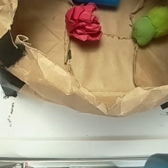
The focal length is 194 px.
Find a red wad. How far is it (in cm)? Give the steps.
Pixel: (84, 22)
Edges: (80, 5), (85, 41)
Apparent size = √((85 − 80)² + (41 − 5)²) = 36 px
True size ≈ 4.9 cm
Depth = focal length × true size ÷ apparent size = 194 × 4.9 ÷ 36 = 26.4 cm
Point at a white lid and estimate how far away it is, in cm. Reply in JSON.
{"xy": [79, 130], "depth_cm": 28.3}
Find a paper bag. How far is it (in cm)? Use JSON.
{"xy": [62, 86], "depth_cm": 17.3}
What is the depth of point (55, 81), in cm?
17.3
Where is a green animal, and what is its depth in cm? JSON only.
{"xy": [155, 21], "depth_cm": 26.7}
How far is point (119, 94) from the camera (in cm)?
28.5
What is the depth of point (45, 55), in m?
0.30
